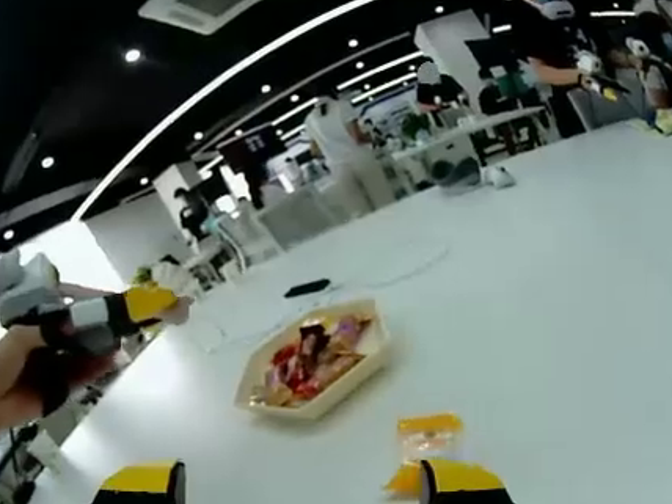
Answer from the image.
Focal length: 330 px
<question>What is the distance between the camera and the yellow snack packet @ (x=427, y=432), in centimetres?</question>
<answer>The yellow snack packet @ (x=427, y=432) sits about 21 cm away.</answer>
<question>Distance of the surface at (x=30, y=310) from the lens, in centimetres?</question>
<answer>Around 19 cm.</answer>
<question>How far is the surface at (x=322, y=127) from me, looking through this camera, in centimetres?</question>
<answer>Approximately 232 cm.</answer>
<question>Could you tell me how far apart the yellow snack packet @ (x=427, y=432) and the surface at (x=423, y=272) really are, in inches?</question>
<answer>It comes to 13 in.</answer>
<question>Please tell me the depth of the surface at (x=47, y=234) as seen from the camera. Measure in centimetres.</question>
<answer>Close to 379 cm.</answer>
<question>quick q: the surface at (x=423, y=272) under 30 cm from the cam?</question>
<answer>No</answer>
